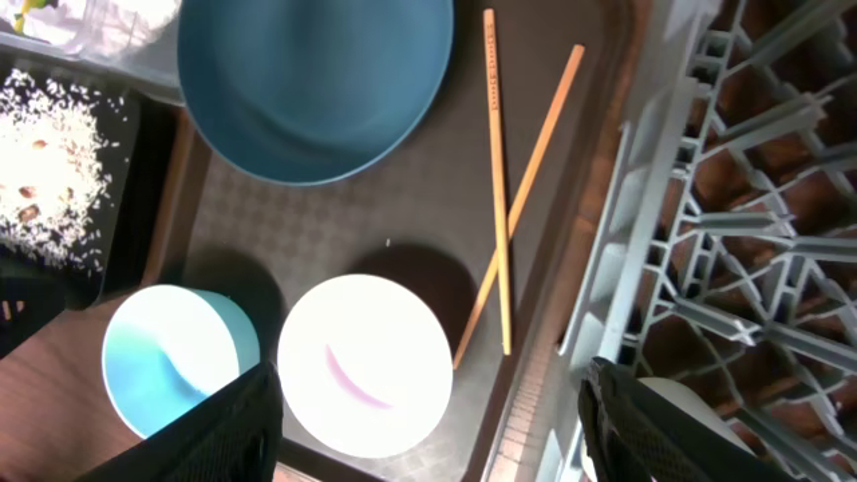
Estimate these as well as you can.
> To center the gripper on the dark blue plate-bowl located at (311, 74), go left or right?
Should be left.
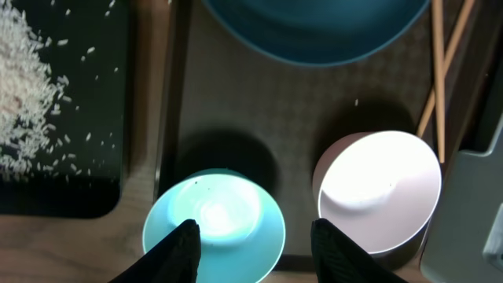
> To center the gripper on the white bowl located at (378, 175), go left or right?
Should be right.
